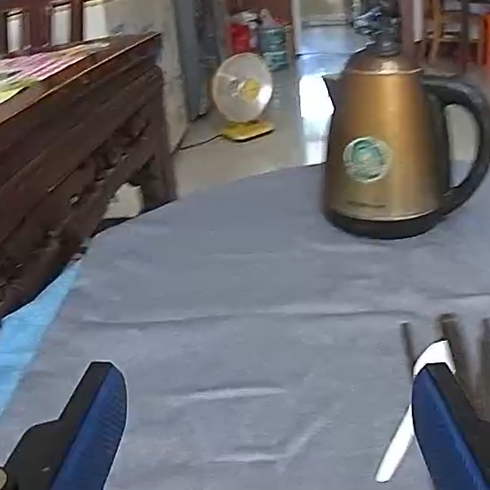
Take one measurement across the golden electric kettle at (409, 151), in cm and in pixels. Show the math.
Actual span ≈ 20.7 cm
Edges: (405, 237), (414, 63)
Span in pixels = √((414 − 405)² + (237 − 63)²) = 174 px
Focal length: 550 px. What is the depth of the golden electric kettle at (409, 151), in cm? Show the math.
Depth = focal length × actual span / span in pixels = 550 × 20.7 / 174 = 65.4 cm
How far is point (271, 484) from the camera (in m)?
0.374
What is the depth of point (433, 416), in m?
0.104
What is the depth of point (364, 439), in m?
0.404
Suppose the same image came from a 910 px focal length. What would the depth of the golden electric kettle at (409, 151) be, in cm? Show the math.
Depth = focal length × actual span / span in pixels = 910 × 20.7 / 174 = 108.3 cm
